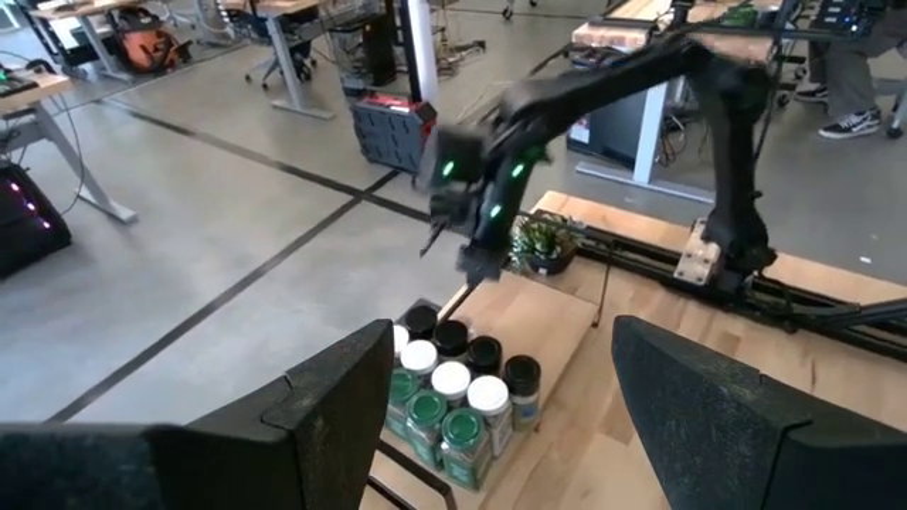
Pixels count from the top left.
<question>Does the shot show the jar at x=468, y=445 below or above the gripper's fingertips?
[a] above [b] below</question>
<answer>[b]</answer>
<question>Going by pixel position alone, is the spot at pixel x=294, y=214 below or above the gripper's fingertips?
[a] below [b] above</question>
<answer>[b]</answer>
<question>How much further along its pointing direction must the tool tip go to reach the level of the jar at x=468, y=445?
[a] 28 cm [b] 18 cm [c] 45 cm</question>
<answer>[a]</answer>
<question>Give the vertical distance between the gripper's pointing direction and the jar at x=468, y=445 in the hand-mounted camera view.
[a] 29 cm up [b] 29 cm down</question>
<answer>[b]</answer>
